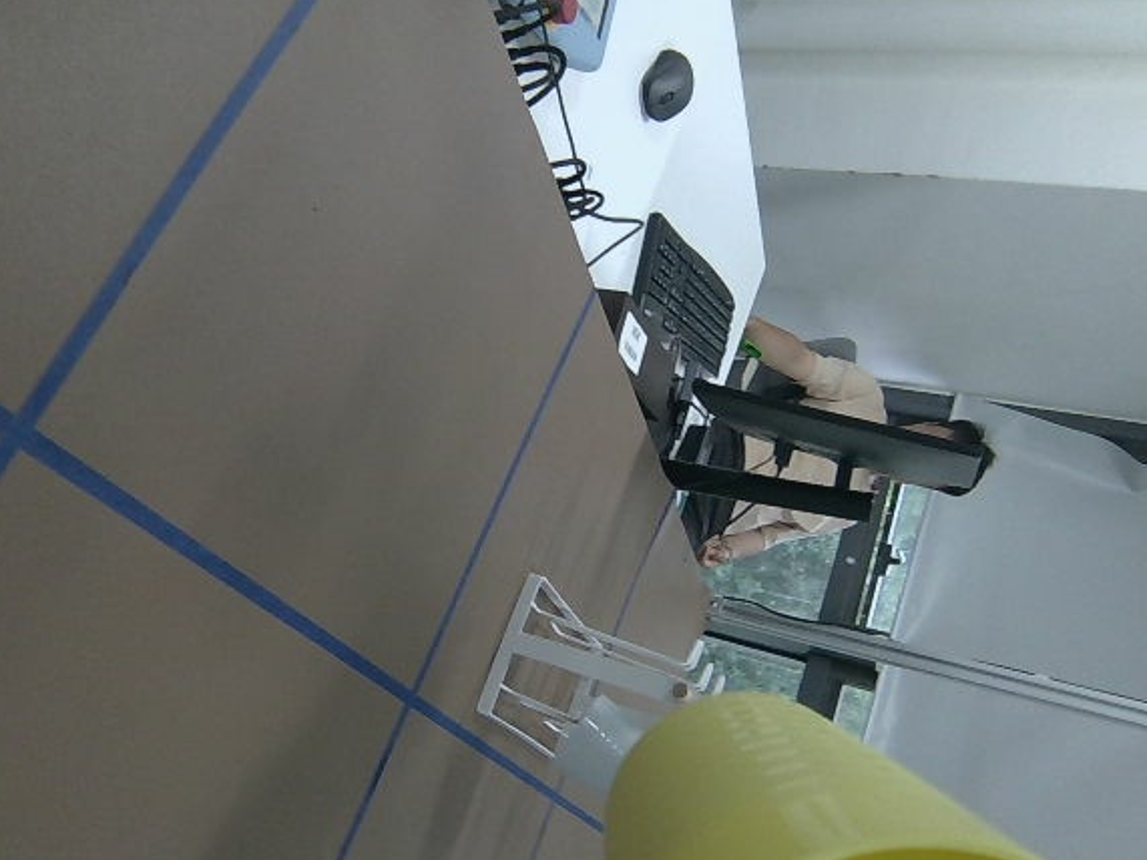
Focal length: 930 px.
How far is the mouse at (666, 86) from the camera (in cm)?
107.6
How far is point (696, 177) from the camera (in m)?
1.339
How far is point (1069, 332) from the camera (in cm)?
253.7
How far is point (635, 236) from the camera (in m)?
1.184
